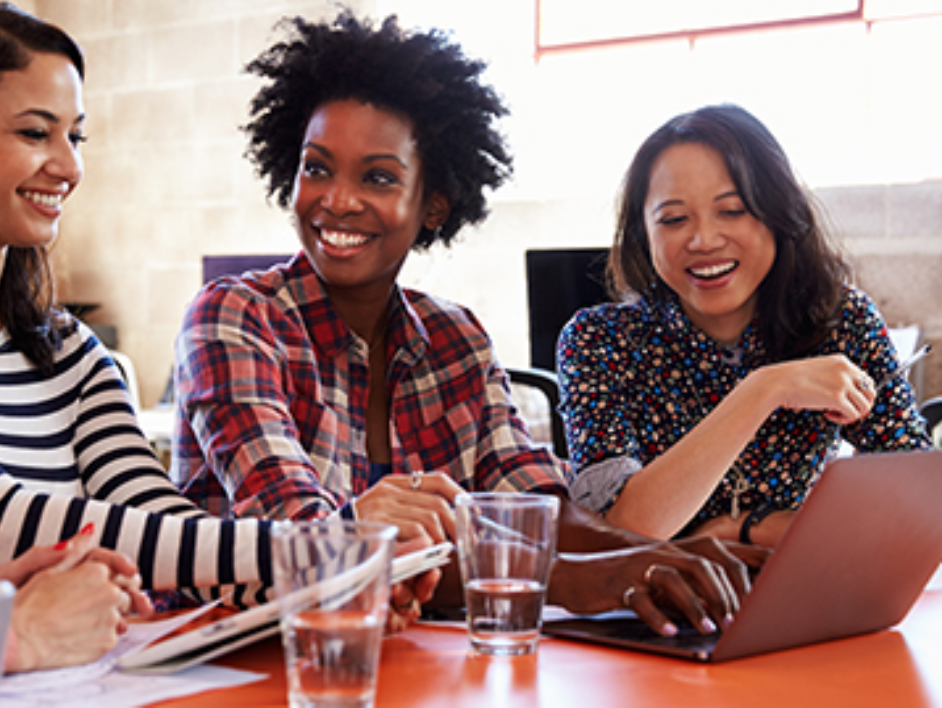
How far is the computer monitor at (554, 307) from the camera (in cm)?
286.9
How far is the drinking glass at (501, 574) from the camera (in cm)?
96.3
